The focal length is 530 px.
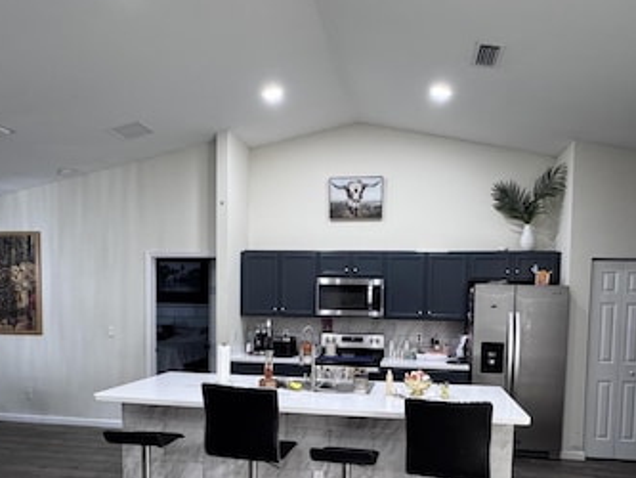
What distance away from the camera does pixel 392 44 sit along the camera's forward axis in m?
4.24

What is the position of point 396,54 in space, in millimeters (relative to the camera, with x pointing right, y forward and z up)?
(620, 4387, 1375)

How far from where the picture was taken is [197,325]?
621 cm

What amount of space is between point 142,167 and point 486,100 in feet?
12.7

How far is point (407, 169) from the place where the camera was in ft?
20.4

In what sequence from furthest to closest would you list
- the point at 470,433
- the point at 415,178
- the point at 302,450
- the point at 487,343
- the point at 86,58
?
the point at 415,178 > the point at 487,343 > the point at 86,58 > the point at 302,450 > the point at 470,433

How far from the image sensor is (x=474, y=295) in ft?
17.2

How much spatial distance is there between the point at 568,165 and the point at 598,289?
1.29 m

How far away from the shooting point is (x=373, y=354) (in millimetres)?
5825

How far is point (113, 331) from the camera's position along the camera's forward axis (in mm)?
6287

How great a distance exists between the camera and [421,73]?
15.2 ft

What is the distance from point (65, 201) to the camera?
6598 mm

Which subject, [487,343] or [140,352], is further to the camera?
[140,352]

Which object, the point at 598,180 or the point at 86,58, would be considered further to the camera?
the point at 598,180

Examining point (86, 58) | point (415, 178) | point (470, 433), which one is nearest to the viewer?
point (470, 433)

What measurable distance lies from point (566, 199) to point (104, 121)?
4.54m

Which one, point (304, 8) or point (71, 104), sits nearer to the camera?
point (304, 8)

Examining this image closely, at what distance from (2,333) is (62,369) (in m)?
0.91

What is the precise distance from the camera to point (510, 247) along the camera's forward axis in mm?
5851

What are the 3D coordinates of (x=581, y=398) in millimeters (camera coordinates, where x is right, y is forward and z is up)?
(2643, 5030, -1606)

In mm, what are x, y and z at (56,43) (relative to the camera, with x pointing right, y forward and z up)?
(-1728, 3882, 1252)

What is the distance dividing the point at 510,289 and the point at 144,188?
425 cm

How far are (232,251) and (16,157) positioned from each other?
2.30 meters
